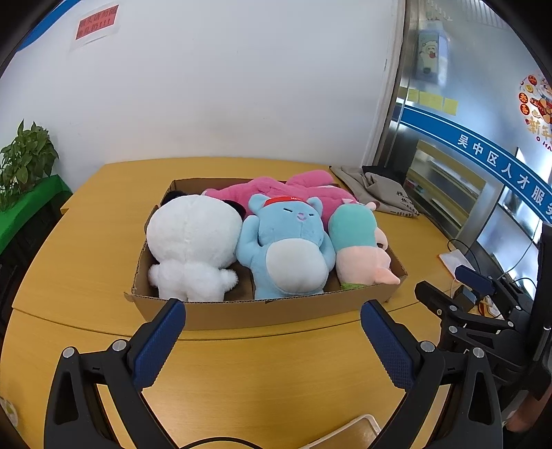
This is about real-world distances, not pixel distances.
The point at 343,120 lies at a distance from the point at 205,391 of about 42.4 inches.
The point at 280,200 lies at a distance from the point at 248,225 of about 2.6 inches.
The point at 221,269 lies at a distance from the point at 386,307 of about 12.8 inches.
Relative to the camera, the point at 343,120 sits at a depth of 33.5 inches.
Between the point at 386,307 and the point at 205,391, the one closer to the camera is the point at 205,391.
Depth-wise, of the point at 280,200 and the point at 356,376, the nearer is the point at 356,376.
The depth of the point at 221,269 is 12.4 inches.
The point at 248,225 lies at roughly 13.3 inches from the camera.
